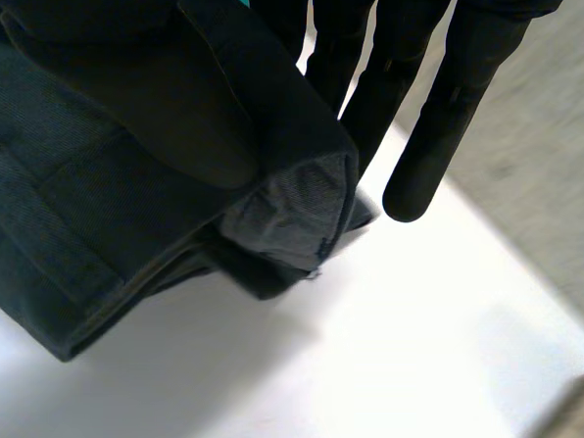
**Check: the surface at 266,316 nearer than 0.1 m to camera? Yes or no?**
no

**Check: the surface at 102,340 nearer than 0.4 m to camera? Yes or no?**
yes

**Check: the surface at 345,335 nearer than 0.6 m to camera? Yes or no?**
yes

